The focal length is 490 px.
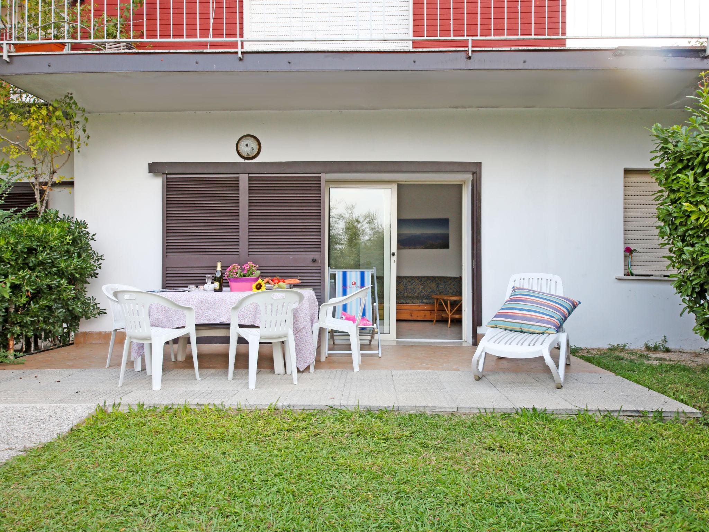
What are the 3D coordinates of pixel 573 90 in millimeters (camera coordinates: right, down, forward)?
(2351, -1883, 5227)

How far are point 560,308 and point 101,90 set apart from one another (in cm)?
519

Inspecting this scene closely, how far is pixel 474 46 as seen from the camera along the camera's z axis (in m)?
5.96

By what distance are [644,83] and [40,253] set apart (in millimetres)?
6400

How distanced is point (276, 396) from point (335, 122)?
3711 mm

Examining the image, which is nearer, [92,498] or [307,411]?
[92,498]

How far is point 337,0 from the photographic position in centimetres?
610

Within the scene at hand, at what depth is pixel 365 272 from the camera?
19.7 feet

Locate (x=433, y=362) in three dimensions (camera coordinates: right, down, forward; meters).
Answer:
(0.79, 0.96, 4.89)

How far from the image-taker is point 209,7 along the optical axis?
620 centimetres

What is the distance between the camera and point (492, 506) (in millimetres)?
2012

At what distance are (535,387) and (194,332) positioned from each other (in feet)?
8.78

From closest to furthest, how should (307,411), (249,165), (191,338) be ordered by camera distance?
(307,411), (191,338), (249,165)

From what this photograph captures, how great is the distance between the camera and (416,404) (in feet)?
10.5

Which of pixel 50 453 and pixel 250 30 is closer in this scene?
pixel 50 453

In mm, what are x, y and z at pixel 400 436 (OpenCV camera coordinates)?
(256, 950, 2723)

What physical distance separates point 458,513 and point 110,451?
69.9 inches

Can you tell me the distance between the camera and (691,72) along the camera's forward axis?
472 centimetres

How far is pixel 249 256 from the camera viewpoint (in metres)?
5.96

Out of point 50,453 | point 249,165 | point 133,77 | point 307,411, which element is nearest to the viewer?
point 50,453

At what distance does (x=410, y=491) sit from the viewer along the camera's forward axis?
2123 millimetres

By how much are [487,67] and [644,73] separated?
5.14 ft

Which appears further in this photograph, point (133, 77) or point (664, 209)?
point (133, 77)
